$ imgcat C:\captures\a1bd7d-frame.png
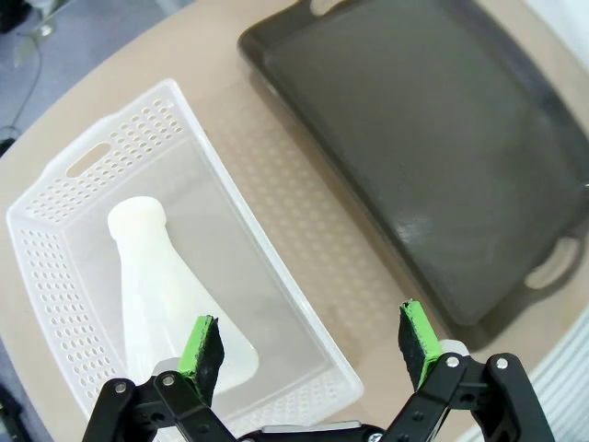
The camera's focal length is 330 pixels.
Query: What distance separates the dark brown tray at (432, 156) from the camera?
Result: Roughly 11.7 inches.
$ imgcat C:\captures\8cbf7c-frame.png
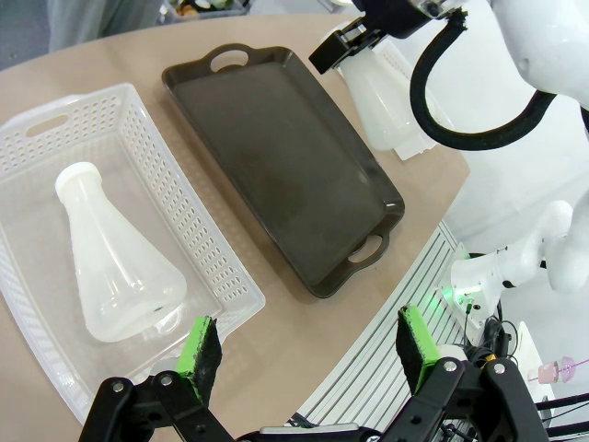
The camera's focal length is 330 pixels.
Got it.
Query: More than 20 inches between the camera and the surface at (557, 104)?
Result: Yes.
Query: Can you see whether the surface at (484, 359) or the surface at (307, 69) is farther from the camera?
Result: The surface at (484, 359).
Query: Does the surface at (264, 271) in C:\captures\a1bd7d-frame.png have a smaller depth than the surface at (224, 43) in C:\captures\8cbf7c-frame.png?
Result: Yes.
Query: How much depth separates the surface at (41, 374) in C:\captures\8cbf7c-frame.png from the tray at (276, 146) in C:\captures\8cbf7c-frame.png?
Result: Roughly 10.3 inches.
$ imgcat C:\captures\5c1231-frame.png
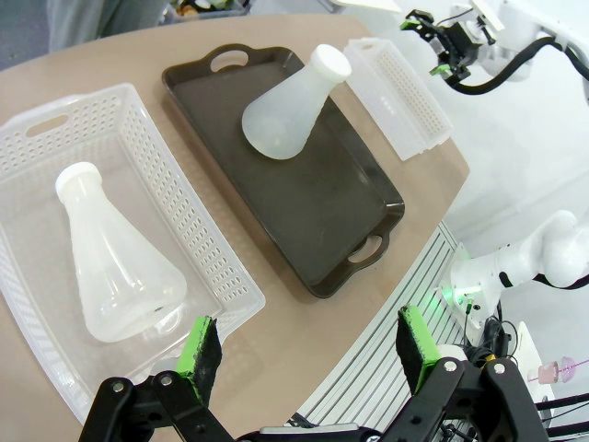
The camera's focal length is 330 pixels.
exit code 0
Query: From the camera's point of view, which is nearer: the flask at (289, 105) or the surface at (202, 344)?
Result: The surface at (202, 344).
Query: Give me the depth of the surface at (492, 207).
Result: Roughly 55.4 inches.
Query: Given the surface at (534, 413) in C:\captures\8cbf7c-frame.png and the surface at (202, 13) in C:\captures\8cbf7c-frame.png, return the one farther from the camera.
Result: The surface at (202, 13) in C:\captures\8cbf7c-frame.png.
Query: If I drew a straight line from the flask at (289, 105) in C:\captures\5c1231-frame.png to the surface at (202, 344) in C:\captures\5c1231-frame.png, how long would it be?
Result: Roughly 14.0 inches.
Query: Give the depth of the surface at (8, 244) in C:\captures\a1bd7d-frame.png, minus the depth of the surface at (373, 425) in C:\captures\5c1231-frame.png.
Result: -10.3 inches.
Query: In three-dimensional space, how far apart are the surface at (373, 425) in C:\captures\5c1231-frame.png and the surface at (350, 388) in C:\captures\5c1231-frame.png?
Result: Roughly 4.1 inches.
